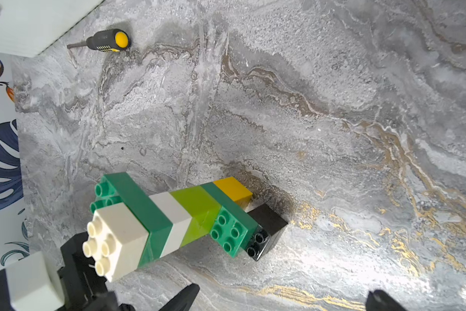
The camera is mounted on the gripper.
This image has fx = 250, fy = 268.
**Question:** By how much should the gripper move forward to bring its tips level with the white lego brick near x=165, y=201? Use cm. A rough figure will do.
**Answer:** about 10 centimetres

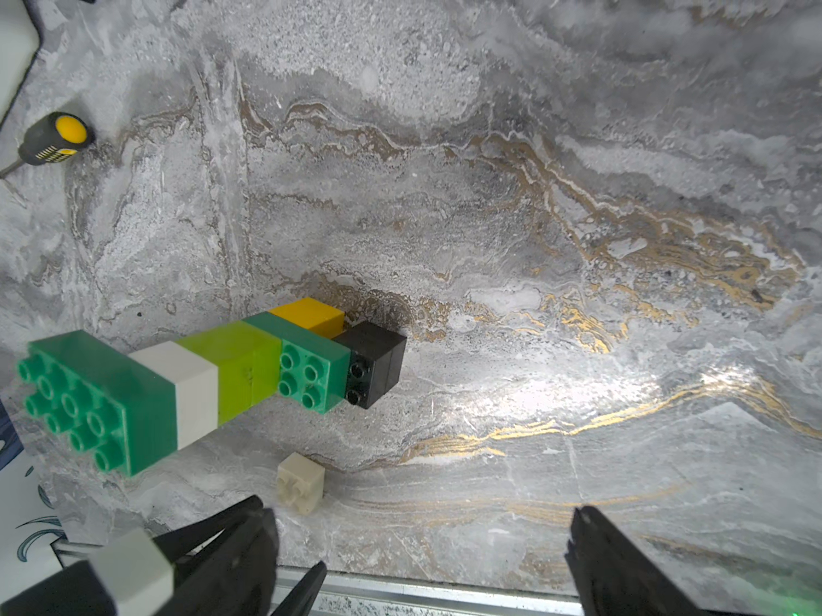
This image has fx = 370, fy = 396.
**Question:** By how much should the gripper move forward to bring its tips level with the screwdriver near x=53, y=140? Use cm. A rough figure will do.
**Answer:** about 25 centimetres

